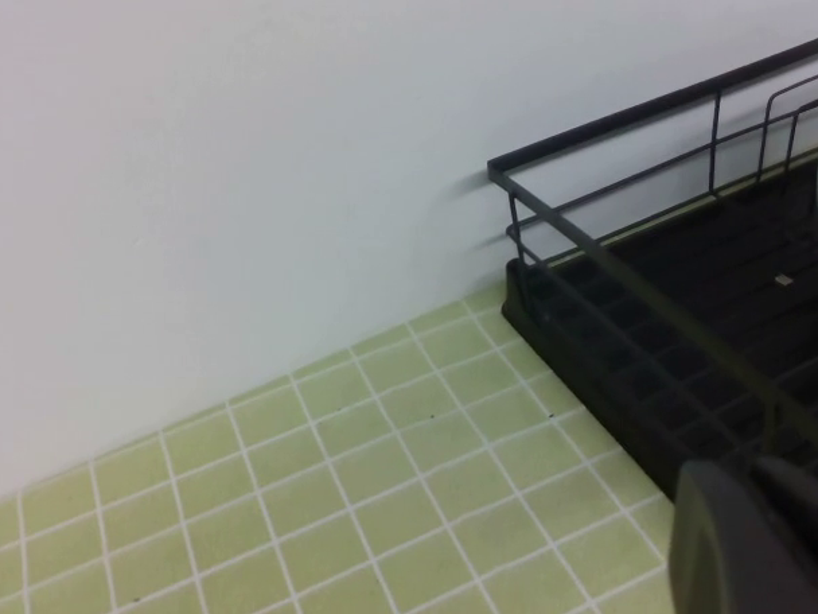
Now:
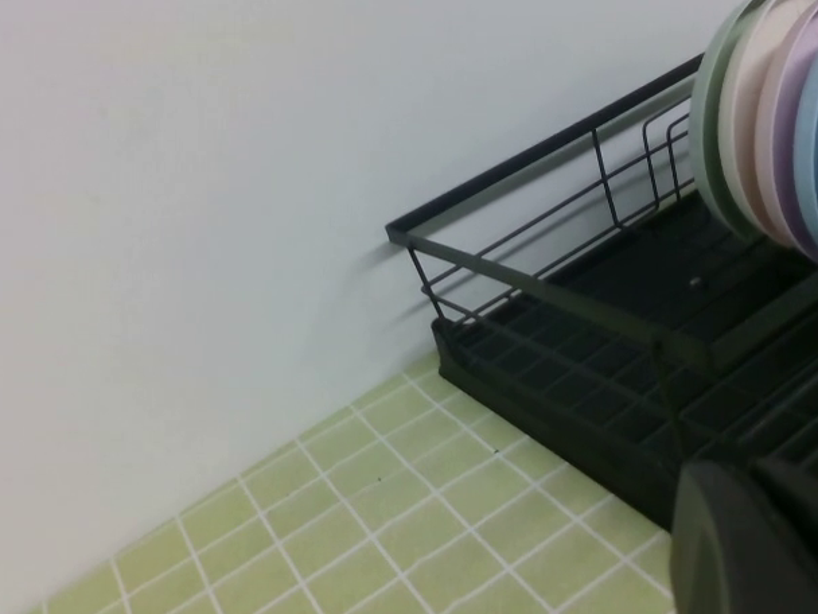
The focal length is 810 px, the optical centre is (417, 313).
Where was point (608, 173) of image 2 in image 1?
[719, 137]
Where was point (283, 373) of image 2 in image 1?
[353, 290]
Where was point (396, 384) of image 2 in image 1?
[456, 313]
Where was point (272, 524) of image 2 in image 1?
[322, 438]
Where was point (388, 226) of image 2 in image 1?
[489, 163]
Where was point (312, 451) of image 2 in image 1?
[366, 368]
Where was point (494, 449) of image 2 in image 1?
[549, 412]
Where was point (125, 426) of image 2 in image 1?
[197, 321]
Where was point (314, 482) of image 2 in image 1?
[366, 402]
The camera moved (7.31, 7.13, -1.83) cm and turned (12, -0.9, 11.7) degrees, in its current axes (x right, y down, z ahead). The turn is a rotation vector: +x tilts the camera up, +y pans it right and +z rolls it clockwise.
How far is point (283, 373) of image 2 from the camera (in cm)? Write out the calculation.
Same point in image 1: (353, 290)
Lens distortion: small
Without the rotation = (353, 290) rotated by (-12, 0.9, -11.7) degrees = (379, 473)
Disparity in y = 473 − 373 = 100 px
Pixels from centre = 473 − 313 = 160 px
Depth = (focal length × move down − pixels from centre × move ahead) / disparity = (810 × 7.13 − 160 × (-1.83)) / 100 = (5775.3 − (-292.8)) / 100 = 6068.1 / 100 = 60.7 cm
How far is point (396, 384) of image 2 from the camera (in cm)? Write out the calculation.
Same point in image 1: (456, 313)
Lens distortion: small
Without the rotation = (456, 313) rotated by (-12, 0.9, -11.7) degrees = (486, 475)
Disparity in y = 475 − 384 = 91 px
Pixels from centre = 475 − 313 = 162 px
Depth = (focal length × move down − pixels from centre × move ahead) / disparity = (810 × 7.13 − 162 × (-1.83)) / 91 = (5775.3 − (-296.46)) / 91 = 6071.76 / 91 = 66.7 cm
